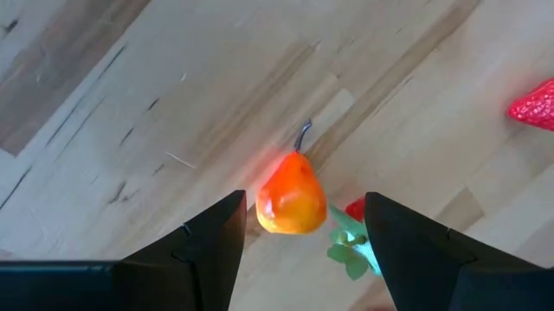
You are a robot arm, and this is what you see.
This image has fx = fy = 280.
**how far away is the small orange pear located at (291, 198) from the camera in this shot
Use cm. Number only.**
11.0

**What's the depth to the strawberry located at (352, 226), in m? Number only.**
0.139

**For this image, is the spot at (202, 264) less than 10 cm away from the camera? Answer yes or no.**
yes

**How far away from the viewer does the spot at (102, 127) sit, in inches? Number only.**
4.3

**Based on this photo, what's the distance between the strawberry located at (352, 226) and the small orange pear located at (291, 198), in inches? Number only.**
1.9

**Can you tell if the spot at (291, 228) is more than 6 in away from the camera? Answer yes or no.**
no

